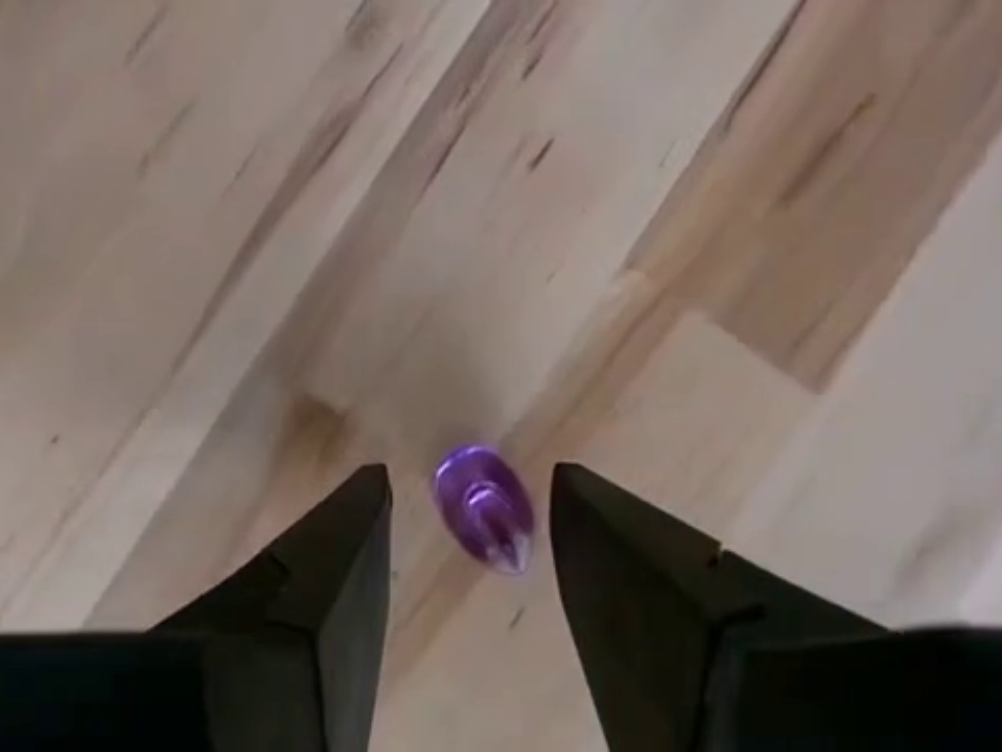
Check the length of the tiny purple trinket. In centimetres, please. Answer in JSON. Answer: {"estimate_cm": 2.5}
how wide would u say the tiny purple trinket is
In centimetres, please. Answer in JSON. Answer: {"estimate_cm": 1.5}
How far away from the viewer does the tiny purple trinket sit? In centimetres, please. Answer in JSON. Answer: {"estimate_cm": 11.9}
